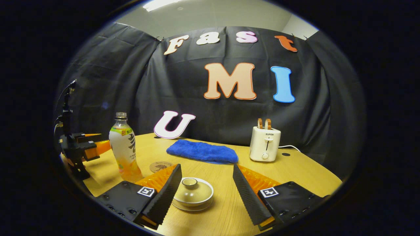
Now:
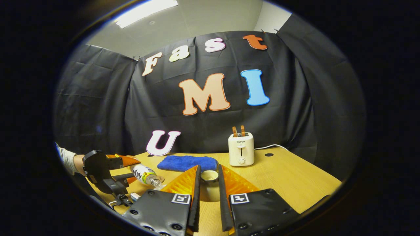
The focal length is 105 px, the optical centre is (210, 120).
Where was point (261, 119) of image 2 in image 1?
[283, 117]
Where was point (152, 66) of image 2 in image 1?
[176, 46]
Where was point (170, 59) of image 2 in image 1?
[198, 42]
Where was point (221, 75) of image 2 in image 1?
[252, 65]
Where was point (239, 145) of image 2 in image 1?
[267, 138]
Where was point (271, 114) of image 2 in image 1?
[293, 114]
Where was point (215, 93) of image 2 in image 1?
[242, 81]
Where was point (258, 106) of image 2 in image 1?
[283, 103]
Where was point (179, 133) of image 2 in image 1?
[194, 117]
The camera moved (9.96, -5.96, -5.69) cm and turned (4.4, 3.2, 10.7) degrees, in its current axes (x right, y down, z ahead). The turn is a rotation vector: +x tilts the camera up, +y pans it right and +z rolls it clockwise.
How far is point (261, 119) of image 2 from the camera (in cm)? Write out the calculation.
Same point in image 1: (283, 117)
Lens distortion: too large to triangulate
Depth ≈ 68.1 cm
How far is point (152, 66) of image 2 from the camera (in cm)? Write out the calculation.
Same point in image 1: (176, 46)
Lens distortion: too large to triangulate
Depth ≈ 98.9 cm
